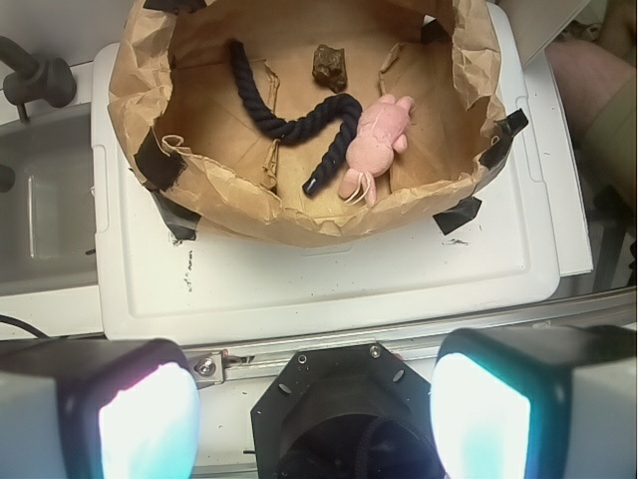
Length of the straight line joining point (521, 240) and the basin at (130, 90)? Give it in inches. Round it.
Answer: 13 inches
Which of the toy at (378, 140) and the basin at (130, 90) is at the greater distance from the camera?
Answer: the toy
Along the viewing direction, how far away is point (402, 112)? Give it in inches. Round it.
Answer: 10 inches
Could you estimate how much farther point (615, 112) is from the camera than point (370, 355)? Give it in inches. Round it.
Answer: 5 inches
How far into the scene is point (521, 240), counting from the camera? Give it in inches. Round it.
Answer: 11 inches
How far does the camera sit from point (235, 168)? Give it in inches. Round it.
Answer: 11 inches
